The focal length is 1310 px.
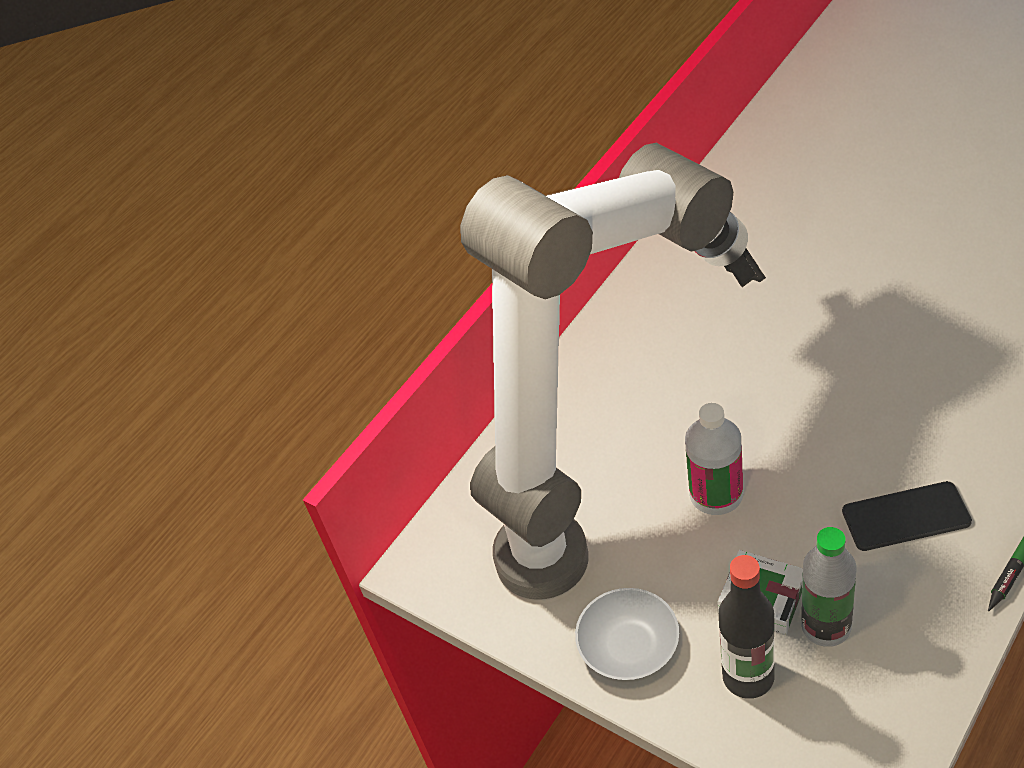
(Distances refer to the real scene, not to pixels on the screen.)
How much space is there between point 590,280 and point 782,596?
0.597 meters

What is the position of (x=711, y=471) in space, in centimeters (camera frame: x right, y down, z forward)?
(24.5, 10.7, 160.1)

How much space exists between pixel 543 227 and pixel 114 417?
7.025 ft

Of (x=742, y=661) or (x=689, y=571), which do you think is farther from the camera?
(x=689, y=571)

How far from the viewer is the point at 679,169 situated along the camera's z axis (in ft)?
4.738

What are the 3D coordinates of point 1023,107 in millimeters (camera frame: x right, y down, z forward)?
(817, -442, 2087)

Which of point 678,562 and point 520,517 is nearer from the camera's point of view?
point 520,517

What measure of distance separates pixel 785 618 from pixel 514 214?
1.964 feet

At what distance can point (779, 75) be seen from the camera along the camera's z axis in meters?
2.234

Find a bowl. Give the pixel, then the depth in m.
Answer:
(627, 633), 1.575 m

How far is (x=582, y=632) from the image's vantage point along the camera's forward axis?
5.130ft

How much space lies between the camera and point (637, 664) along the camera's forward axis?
60.85 inches

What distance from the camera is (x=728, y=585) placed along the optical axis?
1568mm

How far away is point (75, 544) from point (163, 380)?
483 millimetres

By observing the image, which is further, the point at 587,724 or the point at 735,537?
the point at 587,724

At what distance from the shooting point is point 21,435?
3.147 m

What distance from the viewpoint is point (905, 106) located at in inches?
83.93

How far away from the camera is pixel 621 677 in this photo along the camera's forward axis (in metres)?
1.509
